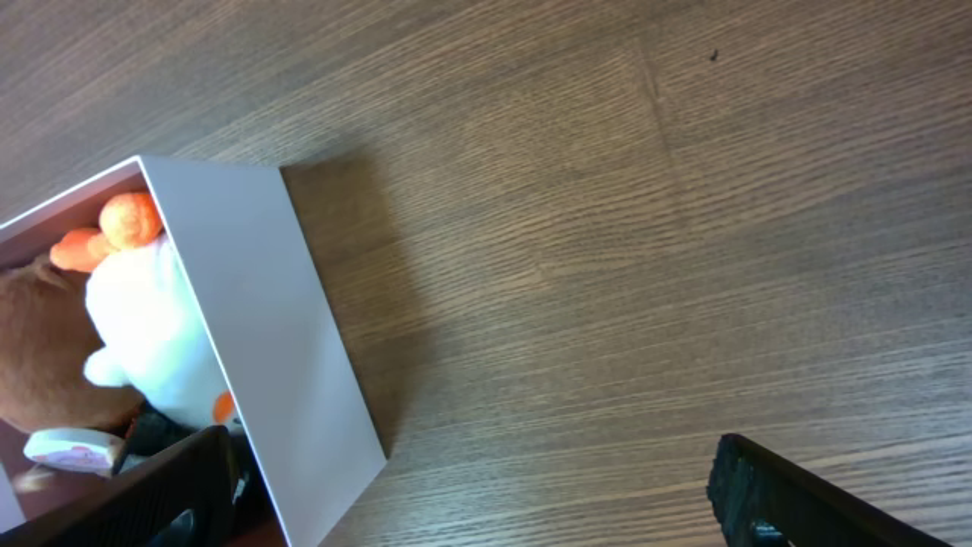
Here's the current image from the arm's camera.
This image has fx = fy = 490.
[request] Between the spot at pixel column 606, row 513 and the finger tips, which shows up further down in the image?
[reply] the spot at pixel column 606, row 513
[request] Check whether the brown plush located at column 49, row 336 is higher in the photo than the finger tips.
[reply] yes
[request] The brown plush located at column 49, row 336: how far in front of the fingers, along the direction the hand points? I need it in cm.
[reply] 15 cm
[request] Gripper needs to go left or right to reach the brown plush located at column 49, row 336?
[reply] left
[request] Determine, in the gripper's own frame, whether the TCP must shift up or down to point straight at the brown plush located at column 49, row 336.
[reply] down
